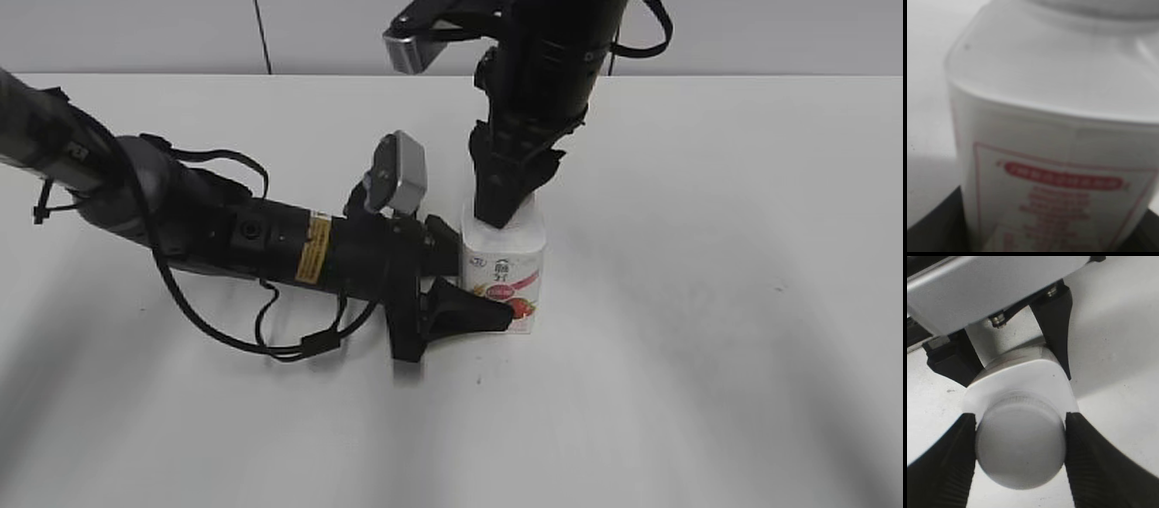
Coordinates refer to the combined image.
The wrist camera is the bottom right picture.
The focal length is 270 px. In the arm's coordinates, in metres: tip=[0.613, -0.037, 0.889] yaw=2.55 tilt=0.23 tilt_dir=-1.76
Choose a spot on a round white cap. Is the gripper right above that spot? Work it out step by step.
Round white cap: pixel (1020, 445)
Spot straight below the gripper: (1021, 433)
Offset right in the image ≈ 0.001 m
Offset up in the image ≈ 0.003 m
Image right, in the arm's axes = (cos(yaw), sin(yaw)) = (cos(2.55), sin(2.55)) = (-0.830, 0.558)
Image up, in the arm's axes = (-sin(yaw), cos(yaw)) = (-0.558, -0.830)
Move = offset right × image right + offset up × image up = 0.001 × (-0.830, 0.558) + 0.003 × (-0.558, -0.830) = (-0.003, -0.002) m
New position = tip + move = (0.613, -0.037) + (-0.003, -0.002) = (0.610, -0.039) m
Distance to move = √((-0.003)² + (-0.002)²) = 0.004 m
Lined up (within 0.02 m)? 0.004 < 0.02, so yes
